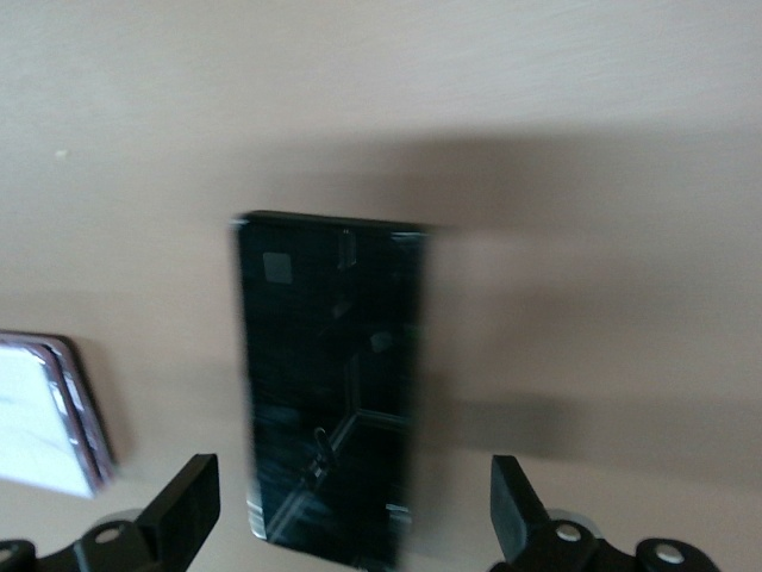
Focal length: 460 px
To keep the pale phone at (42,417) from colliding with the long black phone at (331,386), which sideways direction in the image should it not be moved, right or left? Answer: right
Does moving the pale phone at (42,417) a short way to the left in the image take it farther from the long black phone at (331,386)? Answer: yes
